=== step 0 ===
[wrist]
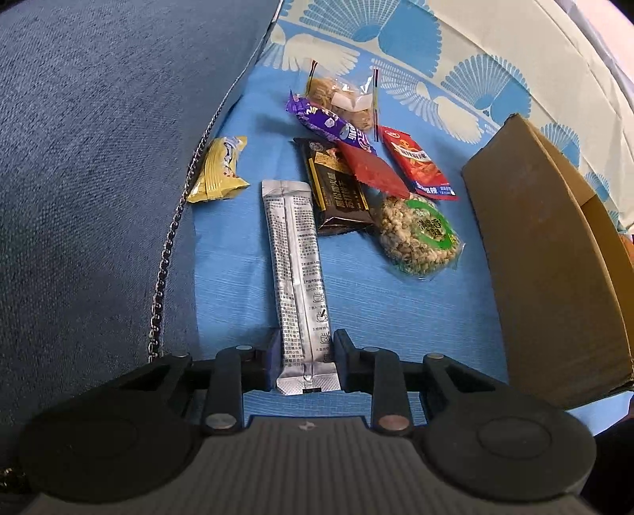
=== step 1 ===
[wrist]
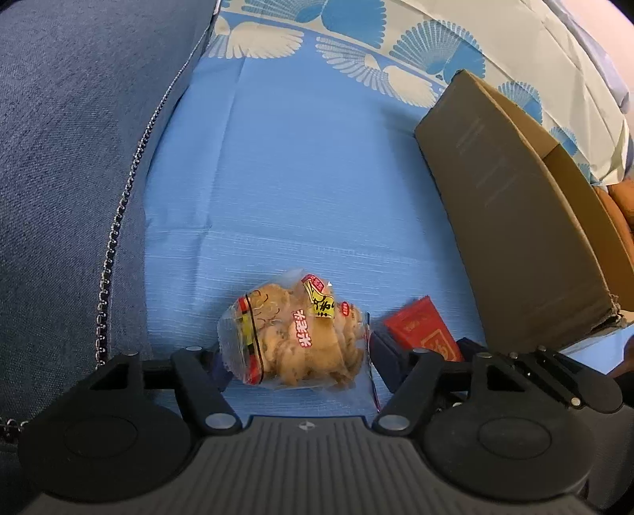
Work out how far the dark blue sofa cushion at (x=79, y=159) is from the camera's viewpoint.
91 millimeters
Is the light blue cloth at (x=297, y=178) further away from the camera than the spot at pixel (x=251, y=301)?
yes
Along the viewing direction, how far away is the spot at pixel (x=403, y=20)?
412 millimeters
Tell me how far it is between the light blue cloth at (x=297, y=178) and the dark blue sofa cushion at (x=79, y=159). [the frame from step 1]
186 millimeters
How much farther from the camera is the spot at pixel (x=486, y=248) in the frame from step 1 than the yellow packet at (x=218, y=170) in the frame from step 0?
76 millimeters
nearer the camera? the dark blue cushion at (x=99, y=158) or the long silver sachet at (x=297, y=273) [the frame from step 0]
the dark blue cushion
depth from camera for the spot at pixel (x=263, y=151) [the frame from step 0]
255 millimeters
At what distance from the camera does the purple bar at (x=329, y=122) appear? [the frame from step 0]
255 millimeters
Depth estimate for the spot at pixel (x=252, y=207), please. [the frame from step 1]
220 millimeters
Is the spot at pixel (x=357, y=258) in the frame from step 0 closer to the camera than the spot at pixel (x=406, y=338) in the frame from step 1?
no
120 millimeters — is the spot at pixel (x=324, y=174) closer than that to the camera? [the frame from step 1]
no
